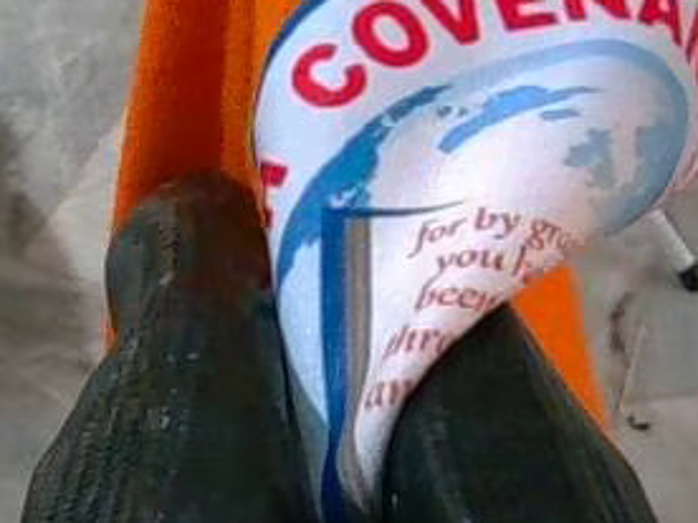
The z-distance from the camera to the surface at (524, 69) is 6.9 cm.
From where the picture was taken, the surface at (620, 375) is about 108.1 cm away.
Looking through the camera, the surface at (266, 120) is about 7.1 cm away.
